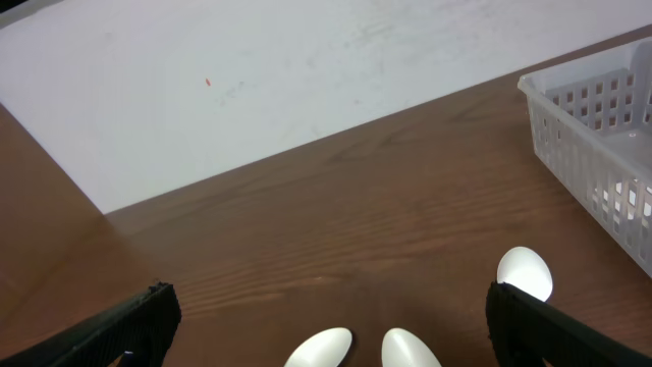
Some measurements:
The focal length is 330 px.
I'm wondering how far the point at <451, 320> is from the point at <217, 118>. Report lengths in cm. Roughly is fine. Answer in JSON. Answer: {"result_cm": 50}
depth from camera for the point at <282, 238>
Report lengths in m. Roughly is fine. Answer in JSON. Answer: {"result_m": 0.41}
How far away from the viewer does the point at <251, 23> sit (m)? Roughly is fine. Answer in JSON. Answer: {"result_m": 0.51}
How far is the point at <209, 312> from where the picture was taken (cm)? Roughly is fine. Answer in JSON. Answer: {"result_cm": 35}
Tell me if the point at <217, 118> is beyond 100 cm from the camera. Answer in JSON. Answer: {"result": false}
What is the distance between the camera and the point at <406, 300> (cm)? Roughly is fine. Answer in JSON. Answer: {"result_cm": 28}
